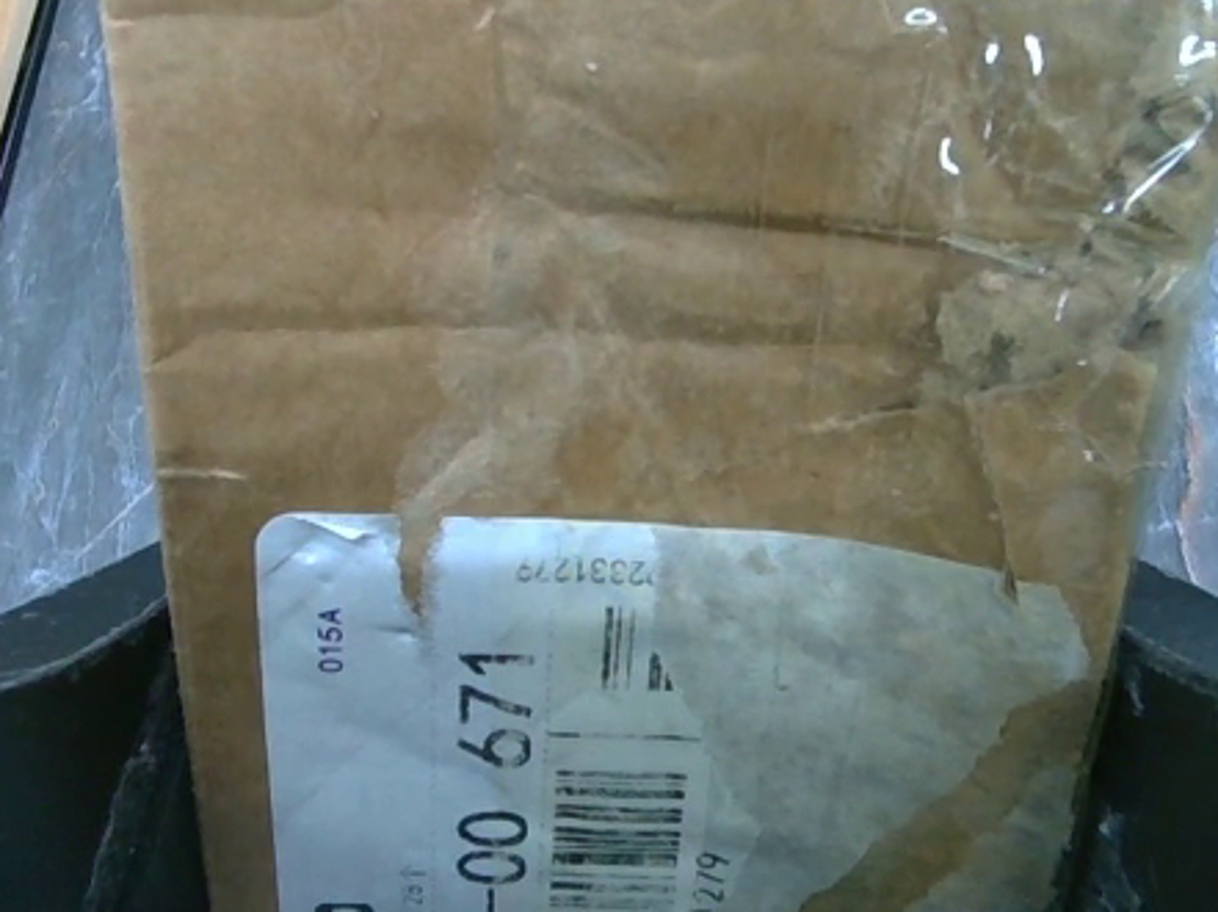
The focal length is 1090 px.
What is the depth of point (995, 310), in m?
0.07
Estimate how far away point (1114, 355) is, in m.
0.07
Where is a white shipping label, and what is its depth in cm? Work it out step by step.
Pixel: (636, 733)
Endpoints: (269, 748), (984, 748)
Span in pixels = 984 - 269 = 715 px
True span: about 5.3 cm
Distance from the camera = focal length * true span / span in pixels = 1090 * 5.3 / 715 = 8.1 cm
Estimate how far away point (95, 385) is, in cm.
37.8
